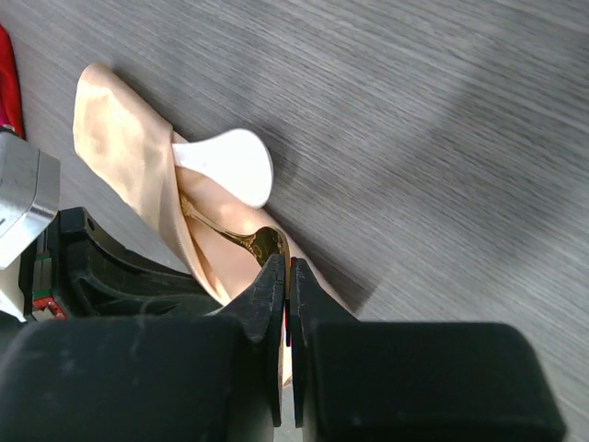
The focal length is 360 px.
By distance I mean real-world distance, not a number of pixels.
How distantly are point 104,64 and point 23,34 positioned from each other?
0.408ft

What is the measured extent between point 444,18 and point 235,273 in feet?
0.581

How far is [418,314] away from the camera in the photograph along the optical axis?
0.640 ft

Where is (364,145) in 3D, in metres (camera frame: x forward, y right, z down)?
(0.178, 0.034, -0.037)

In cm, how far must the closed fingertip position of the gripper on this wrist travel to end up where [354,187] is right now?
6.3

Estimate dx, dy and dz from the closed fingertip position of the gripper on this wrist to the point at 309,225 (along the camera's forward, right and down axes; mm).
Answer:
(65, 11, -15)

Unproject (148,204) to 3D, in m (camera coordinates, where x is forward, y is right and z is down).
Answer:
(0.261, -0.107, -0.011)

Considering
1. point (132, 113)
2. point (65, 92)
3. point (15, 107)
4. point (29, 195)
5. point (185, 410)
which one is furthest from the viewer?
point (15, 107)

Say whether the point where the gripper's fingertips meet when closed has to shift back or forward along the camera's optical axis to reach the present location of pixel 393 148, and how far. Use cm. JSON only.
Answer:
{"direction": "forward", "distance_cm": 2.2}

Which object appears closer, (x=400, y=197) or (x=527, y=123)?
(x=527, y=123)

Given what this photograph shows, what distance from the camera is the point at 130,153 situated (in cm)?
25.7

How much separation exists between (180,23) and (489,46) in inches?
6.72

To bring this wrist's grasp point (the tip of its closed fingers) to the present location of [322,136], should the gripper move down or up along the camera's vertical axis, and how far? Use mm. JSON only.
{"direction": "up", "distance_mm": 62}

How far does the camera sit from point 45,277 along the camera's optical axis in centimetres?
16.7

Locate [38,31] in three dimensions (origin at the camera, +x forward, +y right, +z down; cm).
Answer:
(30.1, -21.7, -15.9)

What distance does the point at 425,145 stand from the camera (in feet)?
0.533

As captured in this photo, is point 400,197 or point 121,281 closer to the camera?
point 400,197

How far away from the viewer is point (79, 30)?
271 millimetres

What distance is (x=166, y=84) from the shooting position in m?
0.239

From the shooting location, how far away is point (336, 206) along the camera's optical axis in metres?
0.200

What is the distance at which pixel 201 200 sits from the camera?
0.239 metres

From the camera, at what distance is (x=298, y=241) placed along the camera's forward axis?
22.4 centimetres

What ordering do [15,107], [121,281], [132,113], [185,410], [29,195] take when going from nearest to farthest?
1. [185,410]
2. [29,195]
3. [121,281]
4. [132,113]
5. [15,107]

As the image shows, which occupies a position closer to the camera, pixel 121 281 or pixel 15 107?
pixel 121 281

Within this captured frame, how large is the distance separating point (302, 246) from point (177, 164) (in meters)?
0.101

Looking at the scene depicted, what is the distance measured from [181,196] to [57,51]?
179mm

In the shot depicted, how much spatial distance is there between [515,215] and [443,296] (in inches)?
2.16
